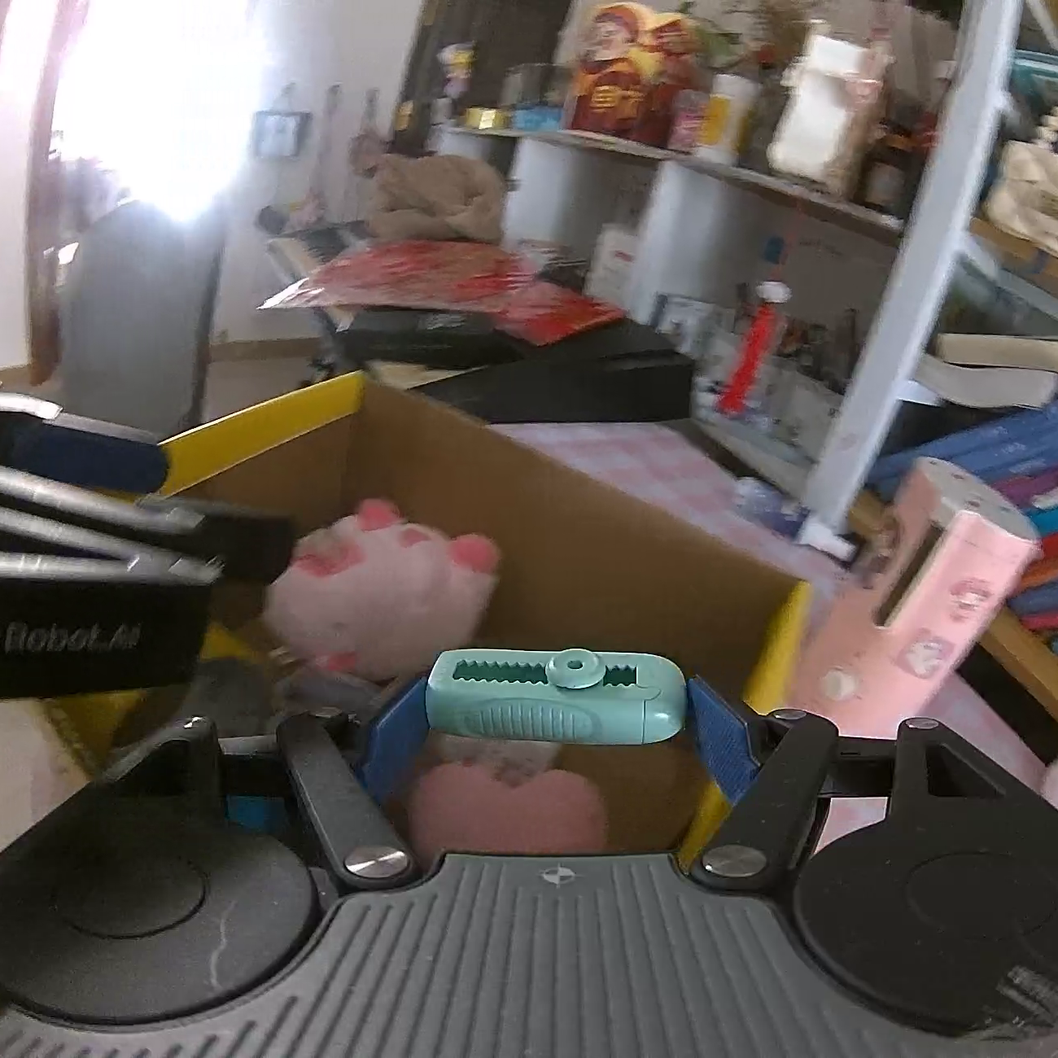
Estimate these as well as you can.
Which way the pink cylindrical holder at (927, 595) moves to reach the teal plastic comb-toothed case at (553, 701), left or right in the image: left.
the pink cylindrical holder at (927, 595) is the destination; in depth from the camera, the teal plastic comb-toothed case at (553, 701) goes farther
